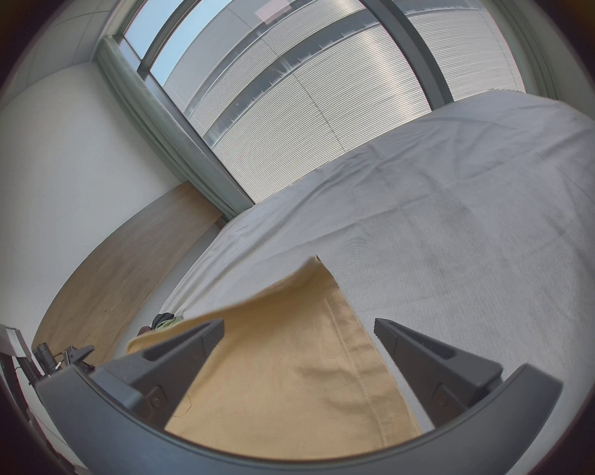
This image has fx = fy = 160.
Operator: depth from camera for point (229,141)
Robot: That's 96.8 cm.
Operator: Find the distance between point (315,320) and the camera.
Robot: 16.5 cm from the camera.
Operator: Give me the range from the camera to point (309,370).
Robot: 12.3 cm from the camera.
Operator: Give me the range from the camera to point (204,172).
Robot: Somewhere near 98.6 cm.
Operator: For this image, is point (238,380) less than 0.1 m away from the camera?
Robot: No.
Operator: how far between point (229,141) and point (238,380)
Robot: It comes to 121.9 cm.
